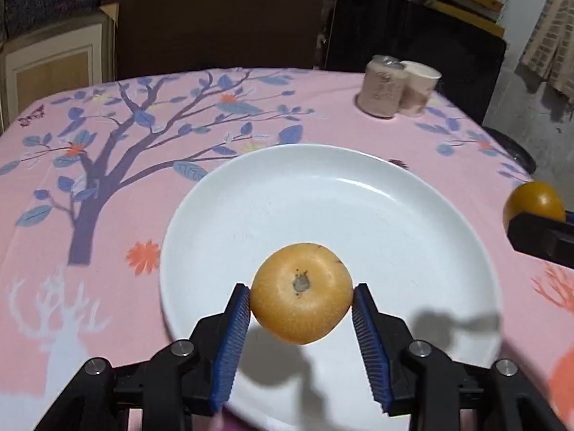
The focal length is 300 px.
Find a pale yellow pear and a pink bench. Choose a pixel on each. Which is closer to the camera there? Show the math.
Pale yellow pear: pixel (301, 300), depth: about 11.2 cm
Pink bench: pixel (62, 209), depth: about 22.5 cm
Compare the depths: 11.2 < 22.5
Answer: pale yellow pear
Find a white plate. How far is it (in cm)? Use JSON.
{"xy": [353, 209], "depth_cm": 27.9}
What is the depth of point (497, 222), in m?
0.31
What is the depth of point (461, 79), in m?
1.25
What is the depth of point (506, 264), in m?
0.27
